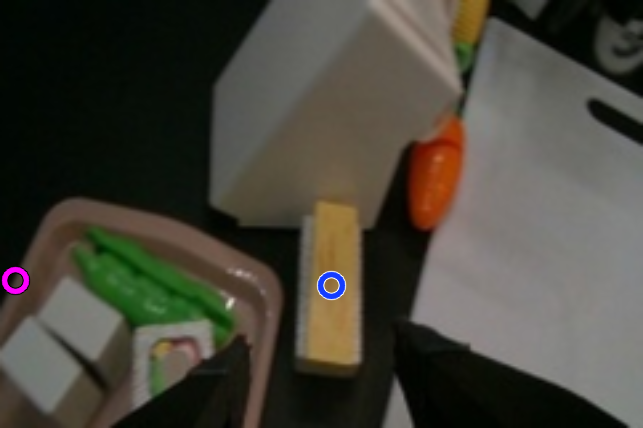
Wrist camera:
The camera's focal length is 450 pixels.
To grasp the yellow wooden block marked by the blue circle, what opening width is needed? roughly 3.5 centimetres
